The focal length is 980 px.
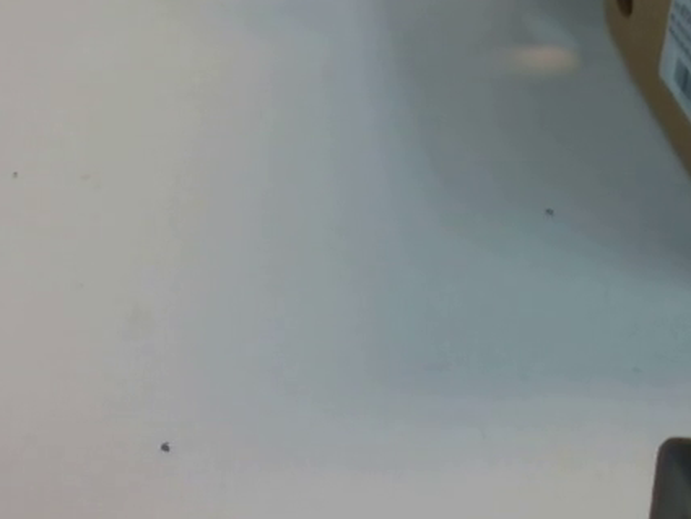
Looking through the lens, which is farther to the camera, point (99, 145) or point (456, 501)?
point (99, 145)

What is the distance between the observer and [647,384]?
300 millimetres

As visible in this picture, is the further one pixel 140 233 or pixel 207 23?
pixel 207 23

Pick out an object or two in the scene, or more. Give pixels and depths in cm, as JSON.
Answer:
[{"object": "bare white bench", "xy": [202, 309], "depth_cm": 32.6}]

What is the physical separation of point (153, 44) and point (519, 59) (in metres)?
0.170

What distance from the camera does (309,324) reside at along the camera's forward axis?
1.052ft

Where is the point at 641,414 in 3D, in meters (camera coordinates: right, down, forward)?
(0.088, 0.046, 0.291)

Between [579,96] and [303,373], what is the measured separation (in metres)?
0.204

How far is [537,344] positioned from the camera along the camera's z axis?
314 mm

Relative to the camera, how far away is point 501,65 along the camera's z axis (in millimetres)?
455

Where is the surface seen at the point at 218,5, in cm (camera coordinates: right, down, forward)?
(-6.3, -12.6, 50.2)

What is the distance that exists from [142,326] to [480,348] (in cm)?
10.9

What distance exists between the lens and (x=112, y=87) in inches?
17.32

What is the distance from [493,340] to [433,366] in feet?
0.077

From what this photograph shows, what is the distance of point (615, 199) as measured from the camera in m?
0.375

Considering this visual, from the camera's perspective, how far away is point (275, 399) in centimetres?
29.5

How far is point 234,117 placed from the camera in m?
0.421

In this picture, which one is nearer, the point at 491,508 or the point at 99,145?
the point at 491,508
